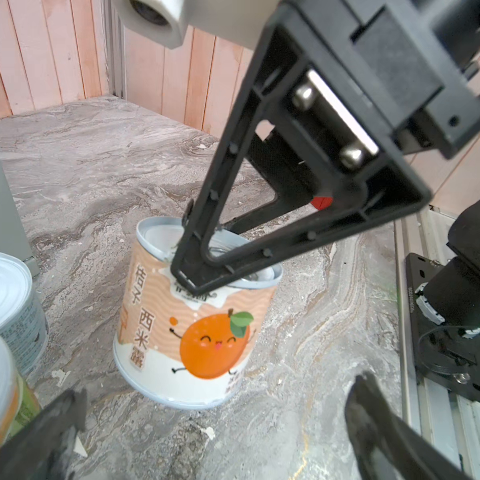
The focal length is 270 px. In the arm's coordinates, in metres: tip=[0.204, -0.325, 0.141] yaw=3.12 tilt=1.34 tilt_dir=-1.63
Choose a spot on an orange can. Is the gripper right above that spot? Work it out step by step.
Orange can: at (192, 333)
Going straight down, the gripper lands: below the picture
Gap right in the picture ≈ -0.007 m
Gap up in the picture ≈ 0.024 m
Picture right, in the arm's axes = (cos(yaw), sin(yaw)) = (cos(3.12), sin(3.12)) = (-1.000, 0.022)
Picture up, in the arm's axes = (-sin(yaw), cos(yaw)) = (-0.022, -1.000)
Move = gap right × picture right + gap up × picture up = -0.007 × (-1.000, 0.022) + 0.024 × (-0.022, -1.000) = (0.006, -0.024) m
New position = tip + move = (0.204, -0.325) + (0.006, -0.024) = (0.210, -0.349) m
Distance to move = √(0.006² + (-0.024)²) = 0.025 m
Lined up (within 0.02 m)? 0.025 ≥ 0.02, so no
